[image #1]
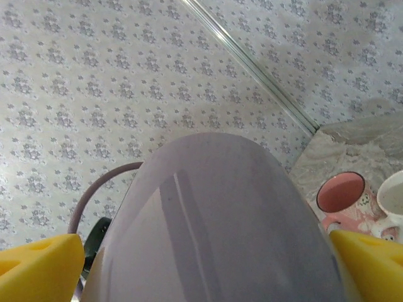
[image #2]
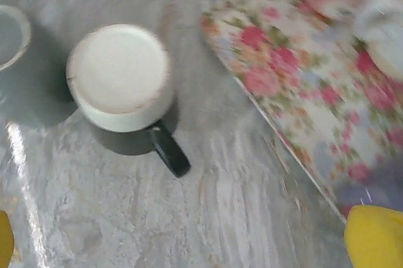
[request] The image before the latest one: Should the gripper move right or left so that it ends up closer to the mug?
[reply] right
